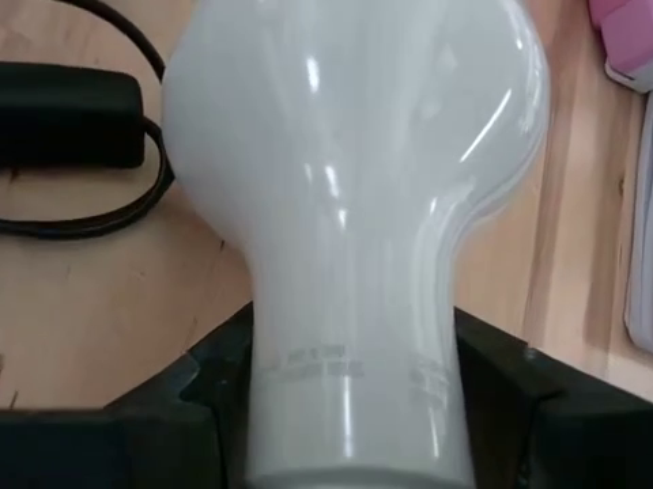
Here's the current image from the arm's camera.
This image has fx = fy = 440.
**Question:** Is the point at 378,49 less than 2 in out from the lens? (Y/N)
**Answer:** N

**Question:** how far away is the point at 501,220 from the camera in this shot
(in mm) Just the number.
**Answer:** 194

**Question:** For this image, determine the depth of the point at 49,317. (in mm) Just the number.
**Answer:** 111

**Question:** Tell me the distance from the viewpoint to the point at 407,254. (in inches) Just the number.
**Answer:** 2.9

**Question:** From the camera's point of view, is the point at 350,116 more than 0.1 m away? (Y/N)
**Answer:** N

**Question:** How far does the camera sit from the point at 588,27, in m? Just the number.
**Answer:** 0.245

